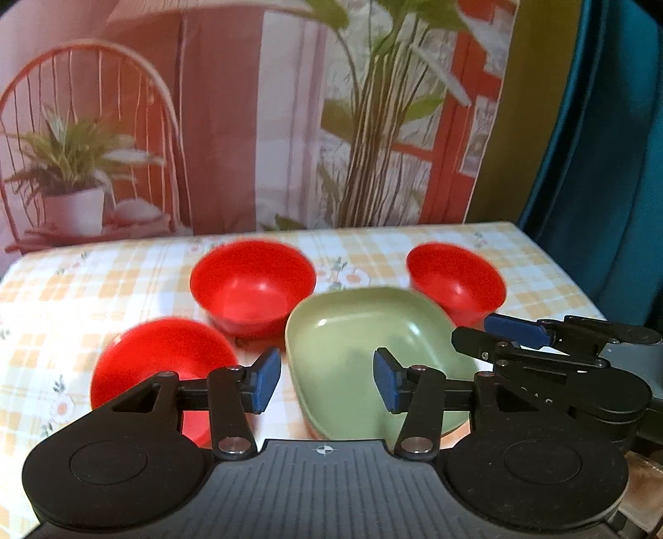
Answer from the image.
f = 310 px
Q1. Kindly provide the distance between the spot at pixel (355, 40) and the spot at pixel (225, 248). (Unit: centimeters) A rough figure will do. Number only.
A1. 36

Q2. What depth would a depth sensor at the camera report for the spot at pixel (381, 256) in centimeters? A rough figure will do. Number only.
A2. 43

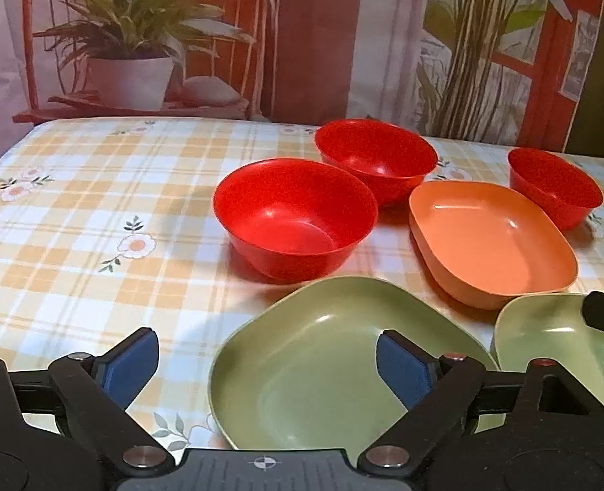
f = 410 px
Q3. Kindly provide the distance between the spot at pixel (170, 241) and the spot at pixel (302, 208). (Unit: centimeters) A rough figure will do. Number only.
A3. 12

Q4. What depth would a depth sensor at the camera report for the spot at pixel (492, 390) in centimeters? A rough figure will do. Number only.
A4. 8

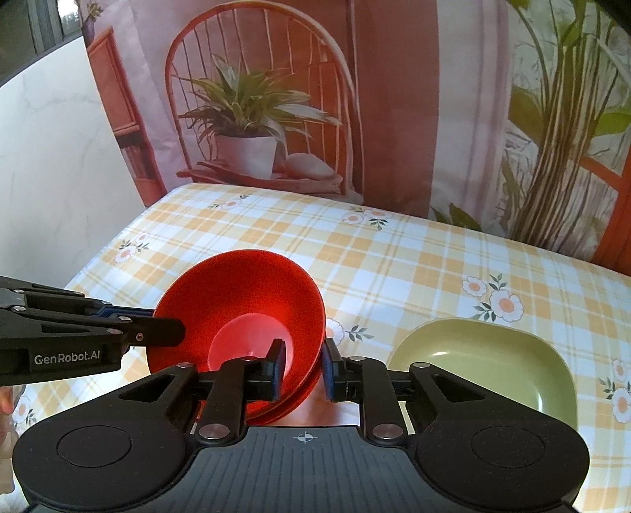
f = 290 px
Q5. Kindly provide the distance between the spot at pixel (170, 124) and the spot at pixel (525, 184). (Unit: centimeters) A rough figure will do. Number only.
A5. 78

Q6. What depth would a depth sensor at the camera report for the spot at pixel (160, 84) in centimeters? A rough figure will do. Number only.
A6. 54

